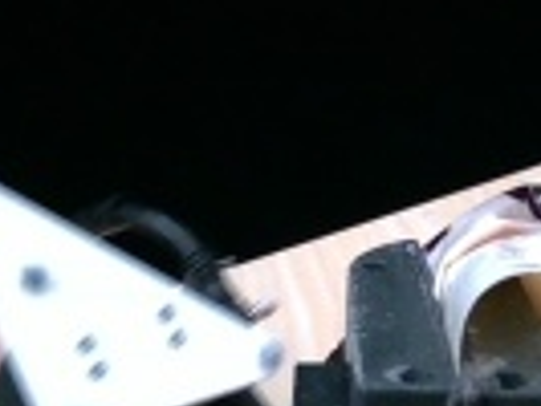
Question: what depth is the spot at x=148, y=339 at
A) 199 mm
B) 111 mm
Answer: A) 199 mm

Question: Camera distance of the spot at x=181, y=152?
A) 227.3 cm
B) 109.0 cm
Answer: B) 109.0 cm

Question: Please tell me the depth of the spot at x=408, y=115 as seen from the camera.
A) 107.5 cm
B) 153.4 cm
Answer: A) 107.5 cm

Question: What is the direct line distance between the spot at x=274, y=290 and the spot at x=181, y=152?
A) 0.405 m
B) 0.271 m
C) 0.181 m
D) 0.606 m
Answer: D) 0.606 m

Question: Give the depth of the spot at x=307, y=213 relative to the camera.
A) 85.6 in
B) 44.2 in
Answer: B) 44.2 in

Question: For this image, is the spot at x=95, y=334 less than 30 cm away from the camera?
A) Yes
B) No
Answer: A) Yes

